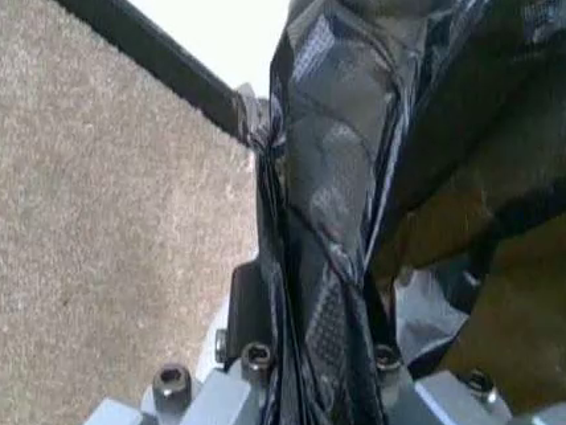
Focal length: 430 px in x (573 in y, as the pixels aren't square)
**Determine whether point <56, 387> is positioned farther from the camera than point <224, 384>. Write 1 for yes and 0 for no.**
1

**Camera distance of point <142, 23>?**
17.8 inches.

**Tell me the distance between the camera and point <259, 56>.**
19.1 inches.

**Estimate the camera's range to point <97, 3>.**
17.0 inches.

**At what distance from the camera does point <17, 346> appear?**
13.6 inches.

**What depth would a depth sensor at the camera report for point <8, 158>?**
14.5 inches.

